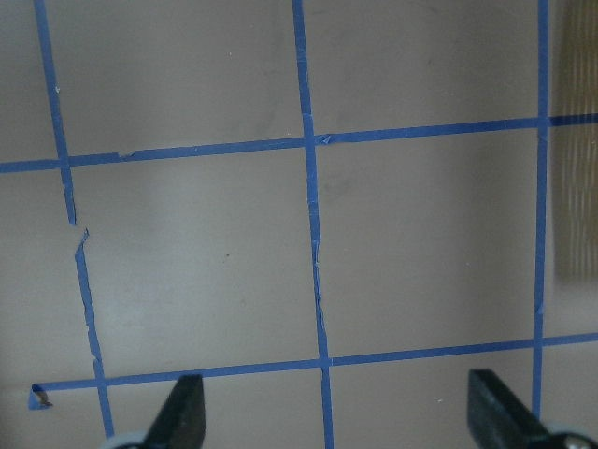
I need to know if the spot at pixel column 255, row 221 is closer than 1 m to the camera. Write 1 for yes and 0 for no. 1
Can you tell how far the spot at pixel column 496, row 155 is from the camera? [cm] Its depth is about 44.2 cm.
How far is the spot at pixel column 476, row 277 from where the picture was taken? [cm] 46.4 cm.
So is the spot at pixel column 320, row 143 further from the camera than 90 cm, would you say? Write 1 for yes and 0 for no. 0
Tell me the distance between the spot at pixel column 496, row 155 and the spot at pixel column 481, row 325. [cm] Roughly 18.4 cm.
